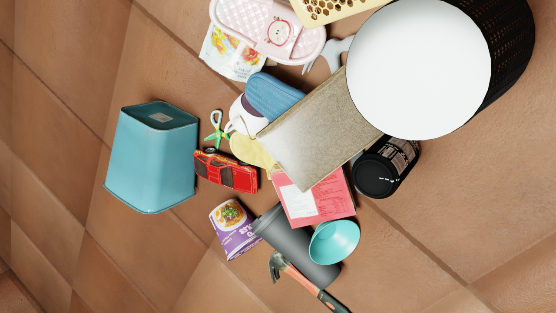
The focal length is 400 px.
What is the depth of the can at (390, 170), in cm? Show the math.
Edges: (402, 139), (362, 193)
Actual size across the line of sight ≈ 11.9 cm
Apparent size = √((402 - 362)² + (193 - 139)²) = 67 px
Depth = focal length · actual size / apparent size = 400 · 11.9 / 67 = 71.0 cm
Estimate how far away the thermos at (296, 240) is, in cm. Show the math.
Edges: (263, 214), (333, 281)
Actual size across the line of sight ≈ 22.5 cm
Apparent size = √((333 - 263)² + (281 - 214)²) = 97 px
Depth = focal length · actual size / apparent size = 400 · 22.5 / 97 = 92.8 cm
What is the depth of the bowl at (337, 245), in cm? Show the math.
Edges: (310, 242), (358, 242)
Actual size across the line of sight ≈ 10.7 cm
Apparent size = 358 - 310 = 48 px
Depth = focal length · actual size / apparent size = 400 · 10.7 / 48 = 89.2 cm
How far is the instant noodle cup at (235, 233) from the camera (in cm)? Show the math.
Edges: (223, 202), (245, 252)
Actual size across the line of sight ≈ 13.8 cm
Apparent size = √((245 - 223)² + (252 - 202)²) = 55 px
Depth = focal length · actual size / apparent size = 400 · 13.8 / 55 = 100.4 cm
